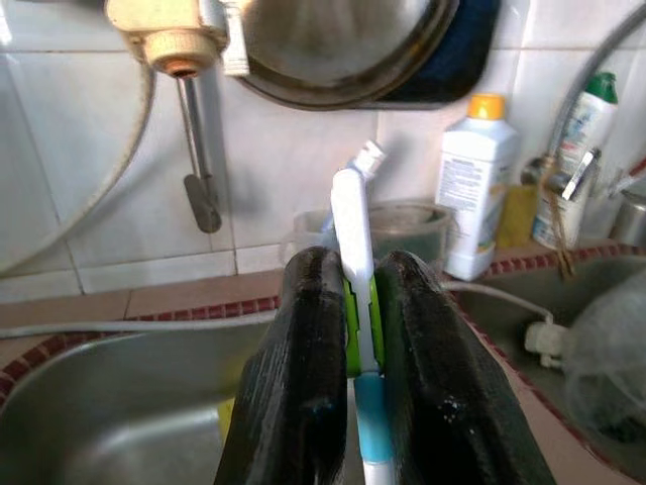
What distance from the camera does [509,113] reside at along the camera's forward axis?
55.9cm

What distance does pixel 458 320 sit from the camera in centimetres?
7.2

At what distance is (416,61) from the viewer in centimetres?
42.1

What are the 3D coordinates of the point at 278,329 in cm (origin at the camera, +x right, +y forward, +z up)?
(-0.9, 7.0, -1.5)

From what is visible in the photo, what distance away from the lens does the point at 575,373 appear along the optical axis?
0.536 m

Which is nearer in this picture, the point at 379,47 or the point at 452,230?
the point at 379,47

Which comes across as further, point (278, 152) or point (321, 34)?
point (278, 152)

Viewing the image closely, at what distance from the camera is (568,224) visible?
0.593 m

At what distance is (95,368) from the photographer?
1.444ft

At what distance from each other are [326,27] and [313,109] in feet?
0.313

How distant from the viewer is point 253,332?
0.486 metres

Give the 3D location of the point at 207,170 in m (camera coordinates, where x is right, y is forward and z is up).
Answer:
(-0.134, 0.450, 0.080)

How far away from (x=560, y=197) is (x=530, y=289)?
141 millimetres

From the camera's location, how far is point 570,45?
0.544 metres

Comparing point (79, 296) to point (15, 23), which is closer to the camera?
point (15, 23)

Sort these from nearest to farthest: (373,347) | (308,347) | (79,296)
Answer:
(308,347) < (373,347) < (79,296)

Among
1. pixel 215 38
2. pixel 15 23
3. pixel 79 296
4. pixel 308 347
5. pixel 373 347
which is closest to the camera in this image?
pixel 308 347

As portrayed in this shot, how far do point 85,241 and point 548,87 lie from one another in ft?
2.091

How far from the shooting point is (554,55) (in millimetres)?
543

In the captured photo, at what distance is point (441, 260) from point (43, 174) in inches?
18.03

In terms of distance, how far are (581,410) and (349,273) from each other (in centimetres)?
57.7

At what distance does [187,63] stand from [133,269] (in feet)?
1.093

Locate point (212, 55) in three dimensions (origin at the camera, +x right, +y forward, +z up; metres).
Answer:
(-0.072, 0.249, 0.116)
